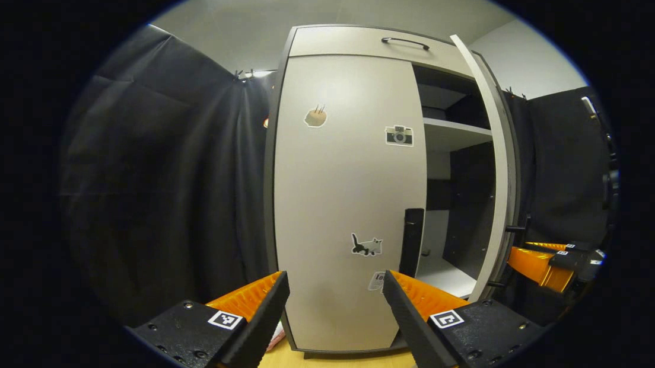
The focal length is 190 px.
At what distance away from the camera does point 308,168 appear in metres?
0.283

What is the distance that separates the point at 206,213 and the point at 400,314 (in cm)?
80.7

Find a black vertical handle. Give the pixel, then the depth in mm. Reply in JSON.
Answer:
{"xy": [412, 240], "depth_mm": 241}

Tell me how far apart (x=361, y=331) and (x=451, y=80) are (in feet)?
2.291

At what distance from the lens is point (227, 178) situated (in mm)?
820

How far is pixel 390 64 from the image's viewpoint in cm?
28.3

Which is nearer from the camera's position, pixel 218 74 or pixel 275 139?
pixel 275 139

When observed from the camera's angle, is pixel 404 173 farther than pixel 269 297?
Yes

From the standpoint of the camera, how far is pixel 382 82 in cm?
28.1

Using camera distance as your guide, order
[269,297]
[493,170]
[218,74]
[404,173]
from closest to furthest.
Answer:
[269,297], [404,173], [493,170], [218,74]

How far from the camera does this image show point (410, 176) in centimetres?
27.6

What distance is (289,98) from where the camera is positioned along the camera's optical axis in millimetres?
287

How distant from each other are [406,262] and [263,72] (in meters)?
1.252

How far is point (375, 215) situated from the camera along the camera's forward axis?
0.915 ft

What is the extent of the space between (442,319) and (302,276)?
0.895ft

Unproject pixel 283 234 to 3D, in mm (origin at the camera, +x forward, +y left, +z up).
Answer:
(284, 70, -89)

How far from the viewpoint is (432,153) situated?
54.0 cm

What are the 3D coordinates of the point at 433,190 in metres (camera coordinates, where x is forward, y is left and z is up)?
(0.540, -0.340, -0.021)
